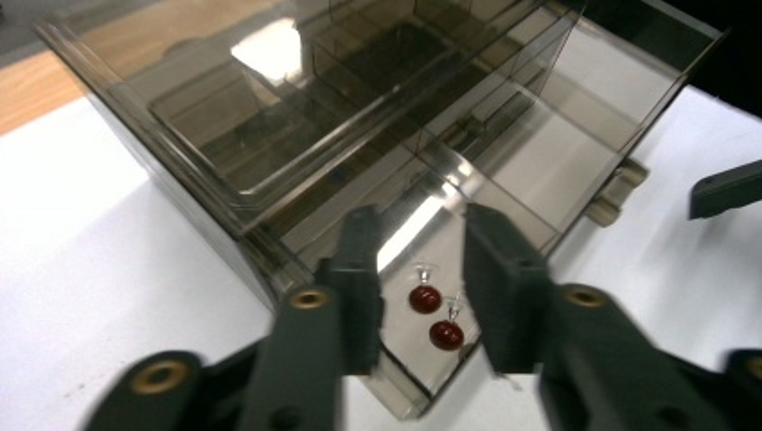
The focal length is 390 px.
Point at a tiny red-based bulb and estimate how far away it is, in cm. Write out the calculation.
Position in the image: (446, 333)
Edge pixels: (430, 334), (462, 334)
Apparent size = 462 - 430 = 32 px
Actual size ≈ 1.0 cm
Depth = focal length · actual size / apparent size = 390 · 1.0 / 32 = 12.2 cm
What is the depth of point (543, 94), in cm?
29.4
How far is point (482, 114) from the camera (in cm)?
21.5
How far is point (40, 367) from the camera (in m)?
0.179
